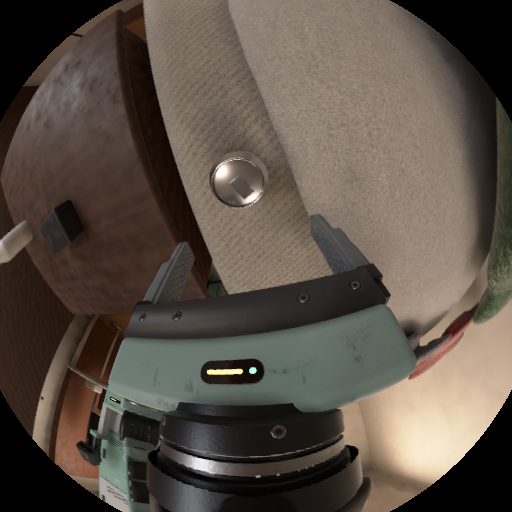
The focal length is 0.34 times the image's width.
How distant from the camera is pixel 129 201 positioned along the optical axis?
0.25 metres

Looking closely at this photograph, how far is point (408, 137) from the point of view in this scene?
12.6 cm

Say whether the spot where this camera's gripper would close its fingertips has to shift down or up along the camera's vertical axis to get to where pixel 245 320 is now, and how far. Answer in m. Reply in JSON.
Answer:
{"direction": "down", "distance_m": 0.039}

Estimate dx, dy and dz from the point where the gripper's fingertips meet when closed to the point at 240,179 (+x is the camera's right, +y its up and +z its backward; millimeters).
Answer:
(-9, 61, -12)

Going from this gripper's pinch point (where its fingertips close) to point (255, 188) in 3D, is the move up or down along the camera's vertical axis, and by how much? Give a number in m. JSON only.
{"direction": "up", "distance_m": 0.053}

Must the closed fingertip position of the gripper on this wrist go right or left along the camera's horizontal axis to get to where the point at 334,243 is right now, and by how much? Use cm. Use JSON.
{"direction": "right", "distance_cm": 5.6}

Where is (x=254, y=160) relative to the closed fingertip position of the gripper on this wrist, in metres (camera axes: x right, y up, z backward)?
(0.005, 0.080, -0.006)

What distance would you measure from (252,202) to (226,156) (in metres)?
0.06

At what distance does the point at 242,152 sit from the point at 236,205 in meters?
0.06

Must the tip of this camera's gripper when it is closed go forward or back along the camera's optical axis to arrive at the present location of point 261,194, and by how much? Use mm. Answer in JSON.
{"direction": "forward", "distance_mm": 20}

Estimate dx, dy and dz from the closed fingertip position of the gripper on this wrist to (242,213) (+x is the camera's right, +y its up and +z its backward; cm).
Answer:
(-1.7, 5.8, -14.6)

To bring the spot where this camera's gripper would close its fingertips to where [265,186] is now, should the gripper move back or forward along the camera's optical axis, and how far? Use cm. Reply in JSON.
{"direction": "forward", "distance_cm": 2.3}

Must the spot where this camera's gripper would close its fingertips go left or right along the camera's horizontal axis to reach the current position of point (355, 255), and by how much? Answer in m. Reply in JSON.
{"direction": "right", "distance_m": 0.063}

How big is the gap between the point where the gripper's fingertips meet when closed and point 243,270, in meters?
0.23

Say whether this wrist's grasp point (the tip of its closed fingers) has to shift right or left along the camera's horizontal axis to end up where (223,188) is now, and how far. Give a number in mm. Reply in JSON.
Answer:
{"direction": "left", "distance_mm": 27}

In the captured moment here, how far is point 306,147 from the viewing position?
0.560 feet

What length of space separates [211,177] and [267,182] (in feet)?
0.20

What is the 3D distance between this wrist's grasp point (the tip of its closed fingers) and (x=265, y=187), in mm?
64

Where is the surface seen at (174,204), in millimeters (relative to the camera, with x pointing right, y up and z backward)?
(-182, 115, -349)

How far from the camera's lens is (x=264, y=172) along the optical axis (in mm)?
166
